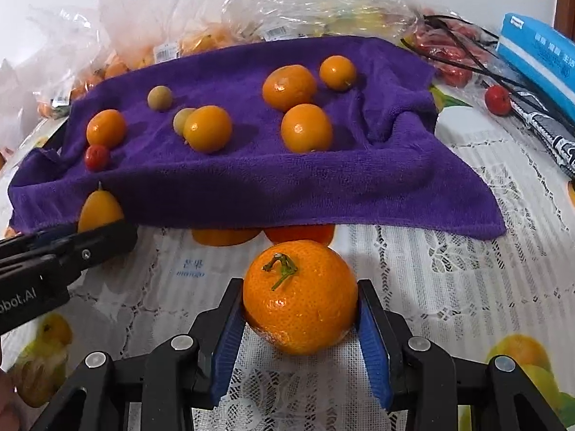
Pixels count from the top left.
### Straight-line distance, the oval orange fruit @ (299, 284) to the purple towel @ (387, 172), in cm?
~6.9 cm

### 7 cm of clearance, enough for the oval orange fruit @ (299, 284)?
yep

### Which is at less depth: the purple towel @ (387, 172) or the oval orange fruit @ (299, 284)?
The oval orange fruit is closer to the camera.

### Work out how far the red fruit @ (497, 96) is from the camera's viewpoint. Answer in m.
It's 0.205 m away.

